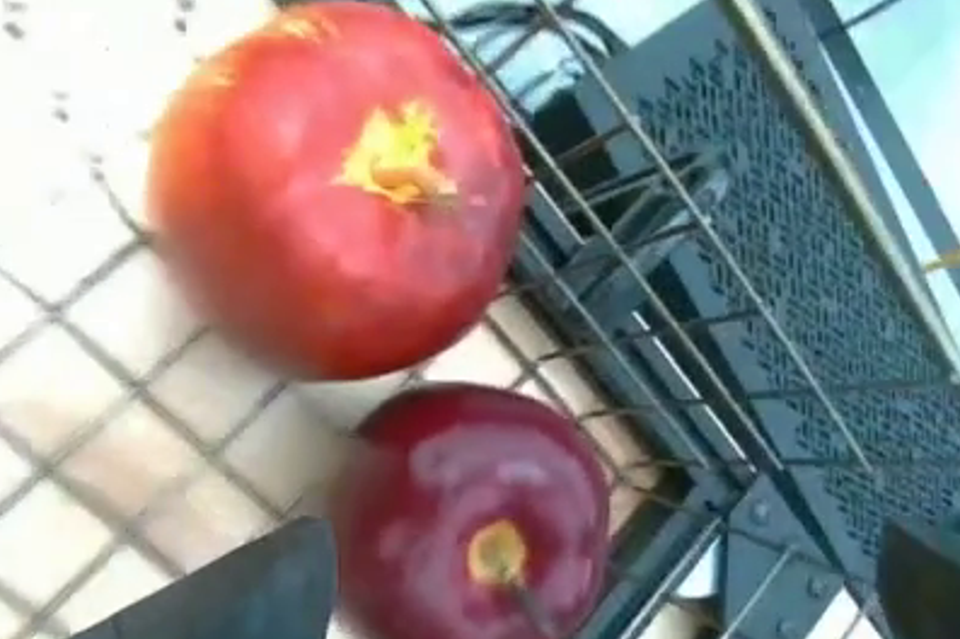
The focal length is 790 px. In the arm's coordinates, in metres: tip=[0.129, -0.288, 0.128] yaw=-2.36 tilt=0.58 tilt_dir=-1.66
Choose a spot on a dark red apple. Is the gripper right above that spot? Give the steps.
Dark red apple: pixel (472, 494)
Where the gripper would land: (476, 507)
Offset right in the picture: about 0.000 m
Offset up in the picture: about 0.003 m
Picture right, in the arm's axes = (cos(yaw), sin(yaw)) = (cos(-2.36), sin(-2.36)) = (-0.710, -0.704)
Picture up, in the arm's axes = (-sin(yaw), cos(yaw)) = (0.704, -0.710)
Move = offset right * picture right + offset up * picture up = 0.000 * (-0.710, -0.704) + 0.003 * (0.704, -0.710) = (0.002, -0.002) m
Target = tip + move = (0.129, -0.288) + (0.002, -0.002) = (0.131, -0.290) m
Length of the move = sqrt(0.002^2 + (-0.002)^2) = 0.003 m
Lined up (within 0.02 m)? 0.003 < 0.02, so yes
